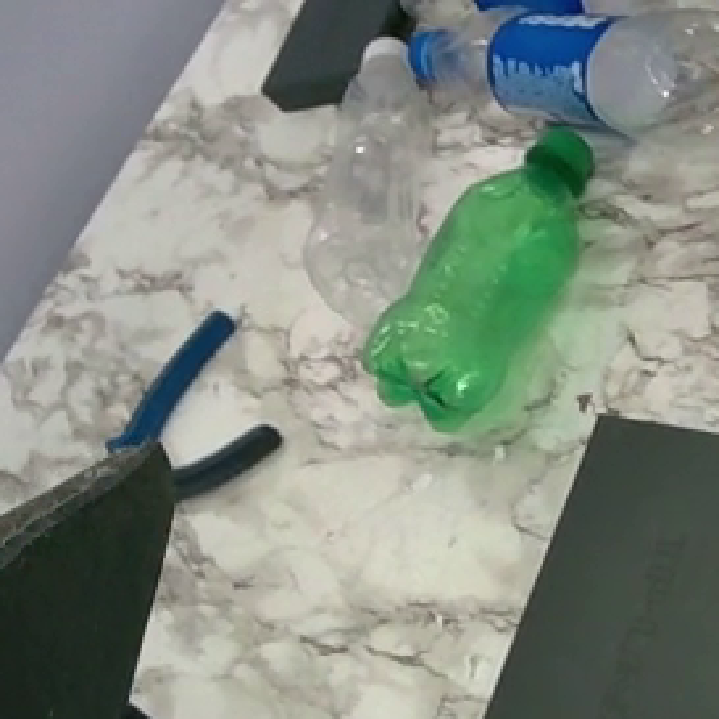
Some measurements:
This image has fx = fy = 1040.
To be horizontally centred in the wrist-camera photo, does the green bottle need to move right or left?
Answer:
left
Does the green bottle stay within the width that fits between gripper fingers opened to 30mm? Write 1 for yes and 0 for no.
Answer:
0
